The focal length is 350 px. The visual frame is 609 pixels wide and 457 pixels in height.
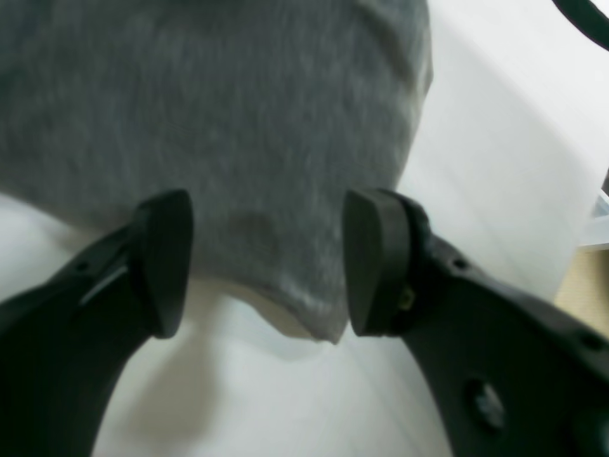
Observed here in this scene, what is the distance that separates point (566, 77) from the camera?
0.848ft

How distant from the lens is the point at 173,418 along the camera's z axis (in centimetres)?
14.8

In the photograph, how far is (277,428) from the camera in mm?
162

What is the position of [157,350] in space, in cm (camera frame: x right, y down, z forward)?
(-6.7, 5.5, 15.0)

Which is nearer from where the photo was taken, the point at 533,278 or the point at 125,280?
the point at 125,280

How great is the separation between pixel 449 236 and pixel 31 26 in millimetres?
236

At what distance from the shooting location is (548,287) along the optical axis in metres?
0.229

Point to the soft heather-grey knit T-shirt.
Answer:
(169, 120)

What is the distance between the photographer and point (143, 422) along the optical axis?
14.4 centimetres

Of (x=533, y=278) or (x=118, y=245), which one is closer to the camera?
(x=118, y=245)

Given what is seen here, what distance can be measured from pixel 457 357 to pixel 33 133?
17.3cm

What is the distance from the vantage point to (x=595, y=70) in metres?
0.270

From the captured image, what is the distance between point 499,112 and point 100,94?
0.772 feet

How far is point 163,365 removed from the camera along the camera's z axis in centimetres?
15.0

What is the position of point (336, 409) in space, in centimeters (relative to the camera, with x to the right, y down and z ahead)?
(1.6, 9.0, 17.3)

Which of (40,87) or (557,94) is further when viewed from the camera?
(557,94)

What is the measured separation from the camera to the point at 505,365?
0.065 metres

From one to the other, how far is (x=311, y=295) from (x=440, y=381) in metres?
0.086
